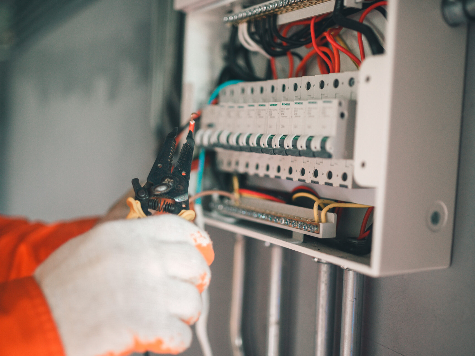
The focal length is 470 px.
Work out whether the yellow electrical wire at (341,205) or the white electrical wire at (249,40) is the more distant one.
white electrical wire

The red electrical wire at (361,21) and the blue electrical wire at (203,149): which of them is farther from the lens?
blue electrical wire

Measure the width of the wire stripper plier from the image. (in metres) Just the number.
0.045

